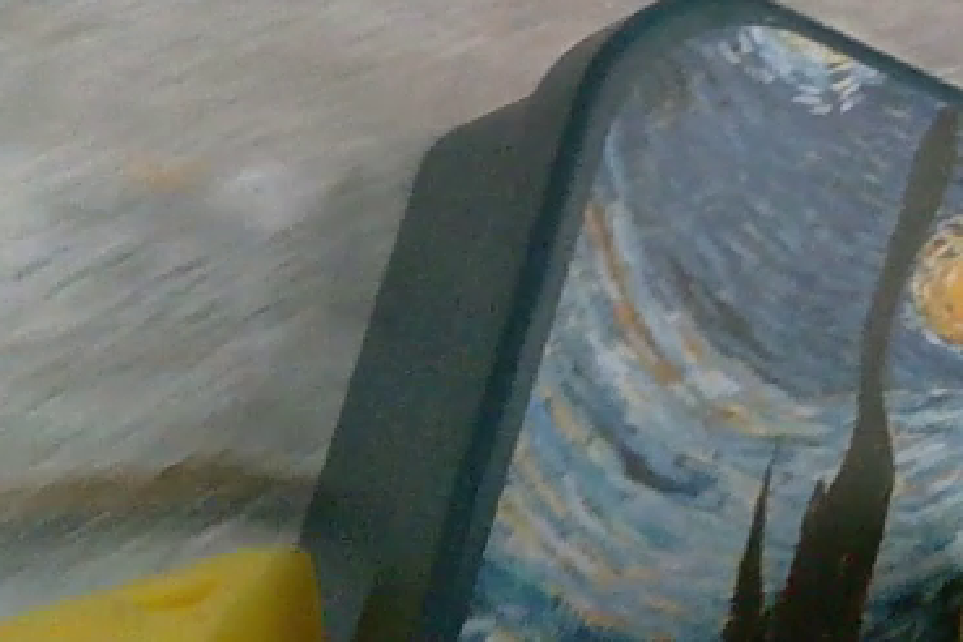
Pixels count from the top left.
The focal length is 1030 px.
Across and up/down, how far is the starry night box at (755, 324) from where the TCP is pointing, in inches? Just the number. Count right and down as positive. Answer: [0.4, -1.0]
Can you tell how far the starry night box is from the camera, in inches? Just the number. Answer: 3.4
